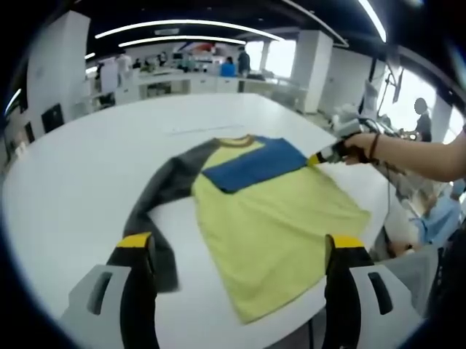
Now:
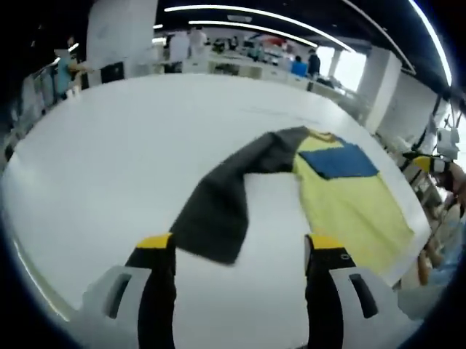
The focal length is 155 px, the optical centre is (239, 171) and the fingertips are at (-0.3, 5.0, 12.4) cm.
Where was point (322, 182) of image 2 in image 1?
[226, 198]
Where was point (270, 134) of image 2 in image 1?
[172, 160]
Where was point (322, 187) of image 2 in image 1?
[227, 204]
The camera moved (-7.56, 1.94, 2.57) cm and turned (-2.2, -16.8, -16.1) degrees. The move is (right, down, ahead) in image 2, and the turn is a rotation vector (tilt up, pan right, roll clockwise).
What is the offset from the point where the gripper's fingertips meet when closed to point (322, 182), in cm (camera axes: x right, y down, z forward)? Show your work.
In image 1: (226, 198)
Lens distortion: too large to triangulate
Depth by eye ≈ 26.7 cm
Right of the camera ≈ 15.9 cm
Down from the camera ≈ 2.2 cm
Offset = (right, down, depth) - fingertips = (15.9, 2.2, 26.7) - (-0.3, 5.0, 12.4) = (16.2, -2.8, 14.3) cm
Between the fingers? no
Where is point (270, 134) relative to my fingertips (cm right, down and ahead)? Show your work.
In image 1: (172, 160)
Lens distortion: too large to triangulate
Depth by eye ≈ 33.8 cm
Right of the camera ≈ 7.1 cm
Down from the camera ≈ -8.4 cm
Offset = (right, down, depth) - fingertips = (7.1, -8.4, 33.8) - (-0.3, 5.0, 12.4) = (7.4, -13.4, 21.4) cm
Between the fingers? no
